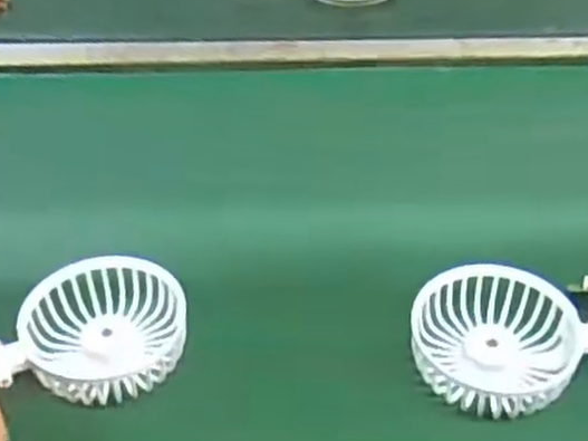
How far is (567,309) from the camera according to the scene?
0.48m

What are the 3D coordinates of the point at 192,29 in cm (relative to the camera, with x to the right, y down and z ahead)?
(-8.9, -16.8, 77.1)

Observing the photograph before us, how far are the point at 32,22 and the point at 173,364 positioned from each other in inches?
16.81

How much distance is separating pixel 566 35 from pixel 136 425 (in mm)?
488

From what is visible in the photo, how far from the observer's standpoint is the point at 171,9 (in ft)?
2.61

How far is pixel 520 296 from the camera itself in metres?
0.49

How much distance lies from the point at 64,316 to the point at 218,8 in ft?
1.29

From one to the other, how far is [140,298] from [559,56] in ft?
1.34

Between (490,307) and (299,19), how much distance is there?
0.36 metres

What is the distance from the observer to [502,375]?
1.501 ft

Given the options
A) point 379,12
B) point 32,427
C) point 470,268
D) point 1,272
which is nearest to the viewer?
point 32,427

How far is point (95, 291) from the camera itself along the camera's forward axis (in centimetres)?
50.0

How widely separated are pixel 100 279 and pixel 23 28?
14.10 inches

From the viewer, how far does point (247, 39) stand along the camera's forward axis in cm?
74.4

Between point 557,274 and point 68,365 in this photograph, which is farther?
point 557,274

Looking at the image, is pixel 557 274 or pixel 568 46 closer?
pixel 557 274

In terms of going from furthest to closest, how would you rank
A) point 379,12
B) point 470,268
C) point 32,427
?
point 379,12 > point 470,268 > point 32,427

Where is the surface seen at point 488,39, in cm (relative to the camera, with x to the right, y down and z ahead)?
(16.2, -15.1, 73.2)

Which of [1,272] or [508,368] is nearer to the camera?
[508,368]

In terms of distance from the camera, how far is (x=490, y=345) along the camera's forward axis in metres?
0.47

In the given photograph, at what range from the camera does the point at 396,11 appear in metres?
0.76

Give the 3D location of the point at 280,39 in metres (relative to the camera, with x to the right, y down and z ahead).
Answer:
(-0.011, -0.151, 0.734)

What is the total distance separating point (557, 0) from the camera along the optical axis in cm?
77.5
